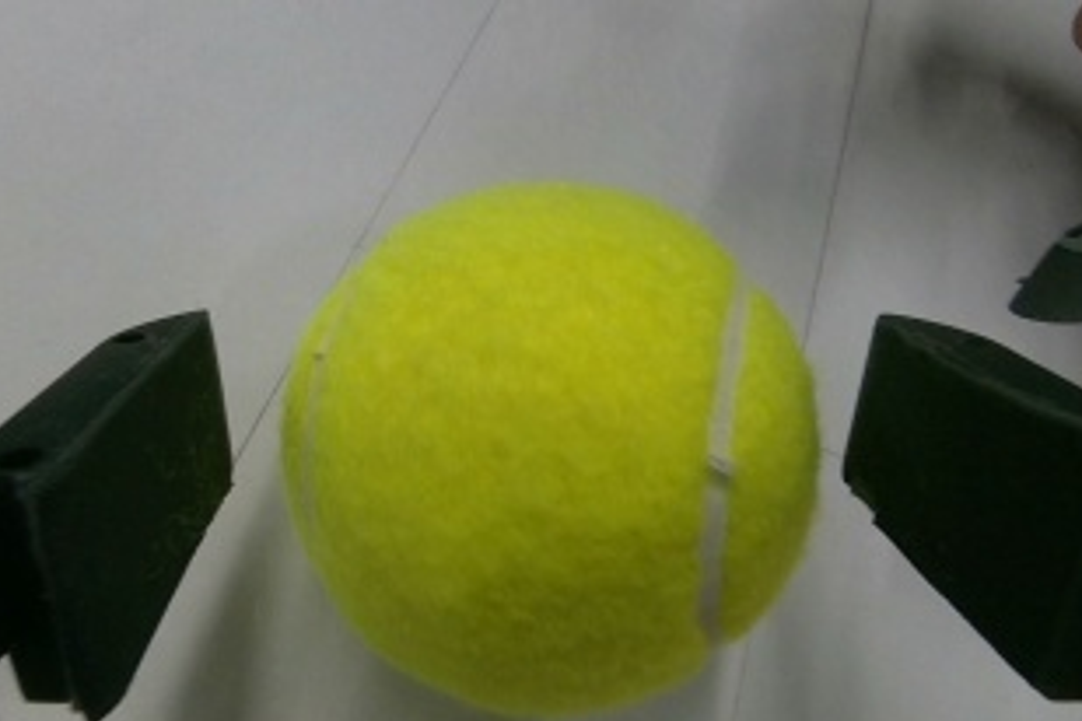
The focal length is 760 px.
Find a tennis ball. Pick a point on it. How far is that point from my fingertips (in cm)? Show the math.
Where the fingertips would meet: pixel (523, 387), depth ~ 10.8 cm
Tennis ball: pixel (555, 442), depth ~ 6.8 cm
Forward = object depth - fingertip depth = 6.8 - 10.8 = -4.0 cm
Right of the fingertips ~ 0.1 cm
Down from the fingertips ~ 0.7 cm
Total distance = sqrt(forward**2 + right**2 + down**2) = sqrt((-4.0)**2 + 0.1**2 + 0.7**2) = 4.1 cm
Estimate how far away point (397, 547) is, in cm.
7.3
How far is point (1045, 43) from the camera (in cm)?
23.1
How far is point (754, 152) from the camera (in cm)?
18.4
